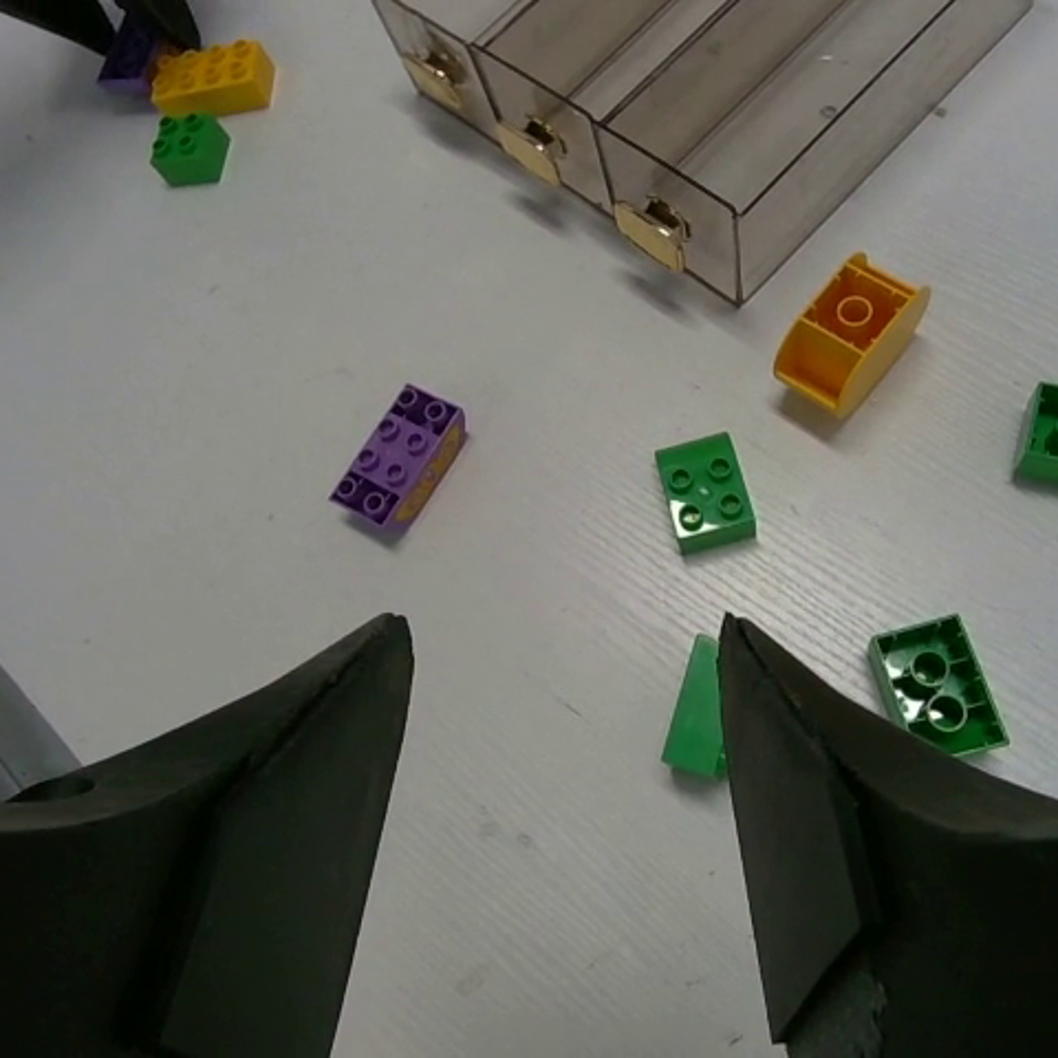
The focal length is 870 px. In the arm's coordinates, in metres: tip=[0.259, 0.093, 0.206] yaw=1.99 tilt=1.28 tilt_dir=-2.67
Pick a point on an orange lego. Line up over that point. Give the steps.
Orange lego: at (851, 336)
Going straight down, the gripper lands at: (666, 768)
Offset right in the image ≈ 0.078 m
Offset up in the image ≈ 0.160 m
Image right, in the arm's axes = (cos(yaw), sin(yaw)) = (cos(1.99), sin(1.99)) = (-0.407, 0.913)
Image up, in the arm's axes = (-sin(yaw), cos(yaw)) = (-0.913, -0.407)
Move = offset right × image right + offset up × image up = 0.078 × (-0.407, 0.913) + 0.160 × (-0.913, -0.407) = (-0.178, 0.006) m
New position = tip + move = (0.259, 0.093) + (-0.178, 0.006) = (0.081, 0.099) m
Length of the move = √((-0.178)² + 0.006²) = 0.178 m
Lined up before the move (within 0.02 m)? 0.178 ≥ 0.02, so no
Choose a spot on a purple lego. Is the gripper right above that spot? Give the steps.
Purple lego: at (391, 479)
Going straight down, the gripper lands at: (666, 768)
Offset right in the image ≈ -0.115 m
Offset up in the image ≈ 0.123 m
Image right, in the arm's axes = (cos(yaw), sin(yaw)) = (cos(1.99), sin(1.99)) = (-0.407, 0.913)
Image up, in the arm's axes = (-sin(yaw), cos(yaw)) = (-0.913, -0.407)
Move = offset right × image right + offset up × image up = -0.115 × (-0.407, 0.913) + 0.123 × (-0.913, -0.407) = (-0.065, -0.155) m
New position = tip + move = (0.259, 0.093) + (-0.065, -0.155) = (0.194, -0.062) m
Length of the move = √((-0.065)² + (-0.155)²) = 0.168 m
Lined up (within 0.02 m)? 0.168 ≥ 0.02, so no
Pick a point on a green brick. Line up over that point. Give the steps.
Green brick: at (699, 472)
Going straight down, the gripper lands at: (666, 768)
Offset right in the image ≈ 0.015 m
Offset up in the image ≈ 0.116 m
Image right, in the arm's axes = (cos(yaw), sin(yaw)) = (cos(1.99), sin(1.99)) = (-0.407, 0.913)
Image up, in the arm's axes = (-sin(yaw), cos(yaw)) = (-0.913, -0.407)
Move = offset right × image right + offset up × image up = 0.015 × (-0.407, 0.913) + 0.116 × (-0.913, -0.407) = (-0.112, -0.034) m
New position = tip + move = (0.259, 0.093) + (-0.112, -0.034) = (0.147, 0.059) m
Length of the move = √((-0.112)² + (-0.034)²) = 0.117 m
Lined up before the move (within 0.02 m)? 0.117 ≥ 0.02, so no
